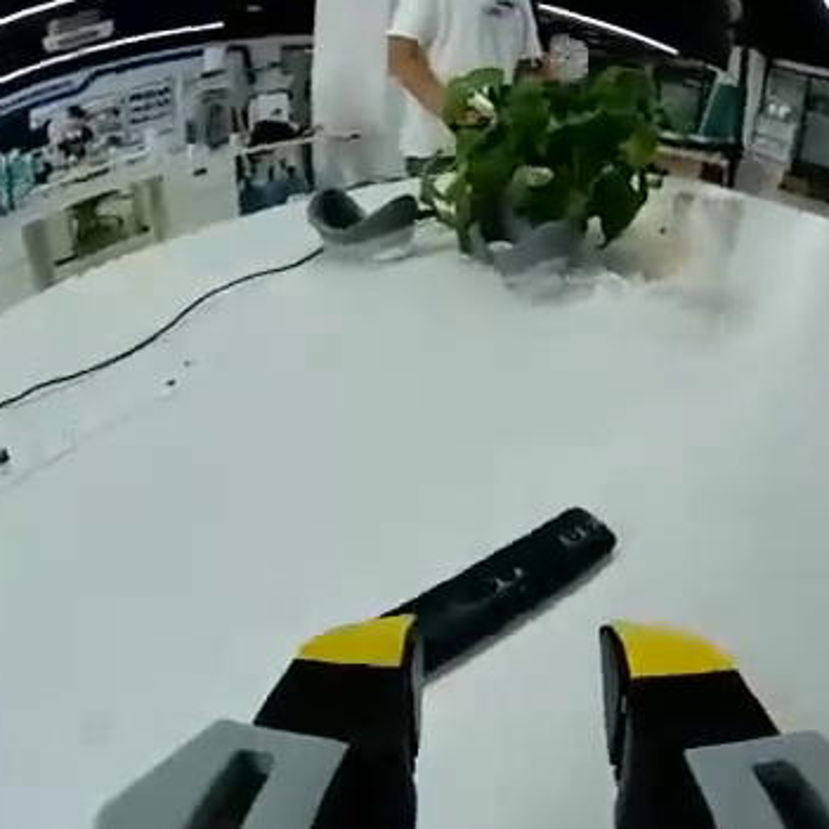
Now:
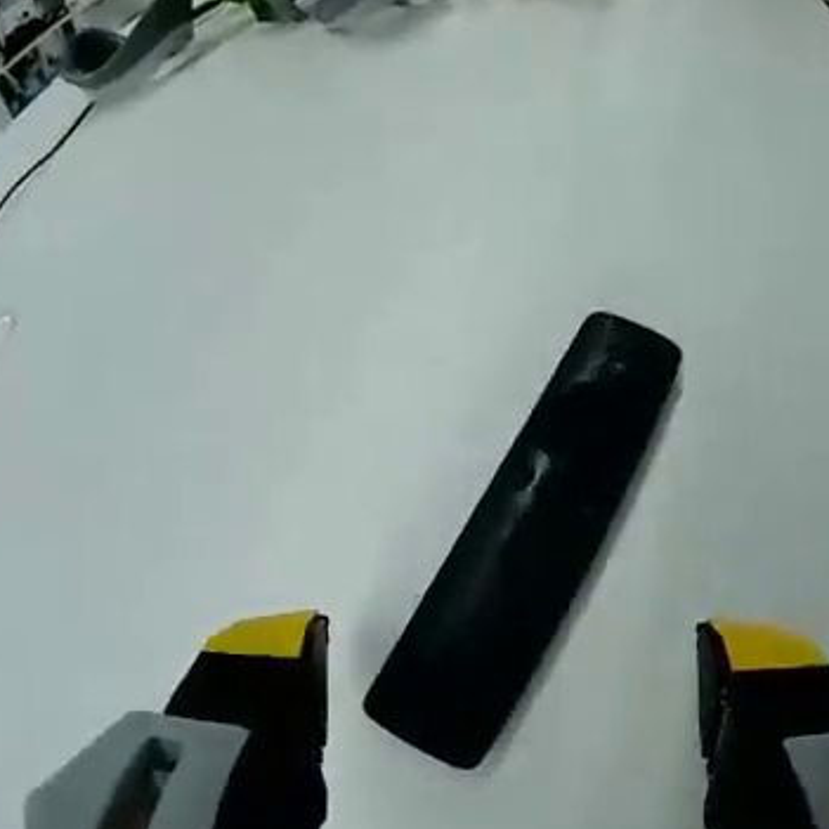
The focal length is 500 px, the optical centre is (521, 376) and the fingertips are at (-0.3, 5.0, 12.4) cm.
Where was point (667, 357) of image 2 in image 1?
[605, 542]
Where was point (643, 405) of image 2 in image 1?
[581, 556]
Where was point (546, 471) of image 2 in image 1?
[512, 584]
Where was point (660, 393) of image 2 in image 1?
[590, 561]
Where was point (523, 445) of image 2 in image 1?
[490, 565]
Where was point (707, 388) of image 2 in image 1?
[635, 568]
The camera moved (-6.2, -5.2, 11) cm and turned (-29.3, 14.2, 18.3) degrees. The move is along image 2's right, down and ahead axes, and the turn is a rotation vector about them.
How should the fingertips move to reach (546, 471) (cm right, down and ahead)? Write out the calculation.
Match in image 1: (512, 584)
Lens distortion: too large to triangulate
Depth ~ 14.3 cm
Right of the camera = (x - centre x) * depth / focal length = (546 - 521) * 14.3 / 500 = 0.7 cm
Down from the camera = (y - centre y) * depth / focal length = (471 - 376) * 14.3 / 500 = 2.7 cm
Offset = (right, down, depth) - fingertips = (0.7, 2.7, 14.3) - (-0.3, 5.0, 12.4) = (1.0, -2.3, 1.9) cm
Between the fingers? no
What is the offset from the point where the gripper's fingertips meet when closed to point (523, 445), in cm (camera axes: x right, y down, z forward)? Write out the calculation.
Match in image 1: (490, 565)
Lens distortion: too large to triangulate
Depth ~ 14.9 cm
Right of the camera = (x - centre x) * depth / focal length = (523 - 521) * 14.9 / 500 = 0.1 cm
Down from the camera = (y - centre y) * depth / focal length = (445 - 376) * 14.9 / 500 = 2.1 cm
Offset = (right, down, depth) - fingertips = (0.1, 2.1, 14.9) - (-0.3, 5.0, 12.4) = (0.4, -2.9, 2.5) cm
Between the fingers? no
